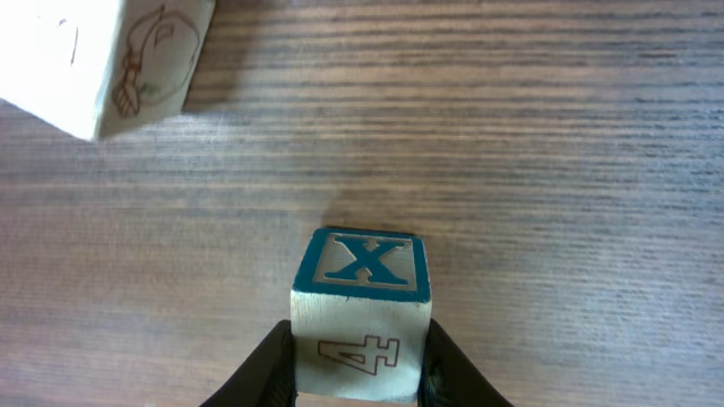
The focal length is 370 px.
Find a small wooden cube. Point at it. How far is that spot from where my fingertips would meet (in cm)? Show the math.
Where the fingertips would meet: at (357, 337), depth ≈ 9.5 cm
Small wooden cube: at (360, 289), depth ≈ 7.7 cm
Ahead = object depth - fingertip depth = 7.7 - 9.5 = -1.8 cm
Right of the fingertips ≈ 0.1 cm
Down from the fingertips ≈ -1.7 cm
Distance = √(ahead² + right² + down²) = √((-1.8)² + 0.1² + (-1.7)²) = 2.5 cm
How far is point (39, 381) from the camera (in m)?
0.148
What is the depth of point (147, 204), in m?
0.107
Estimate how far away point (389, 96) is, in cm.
8.7
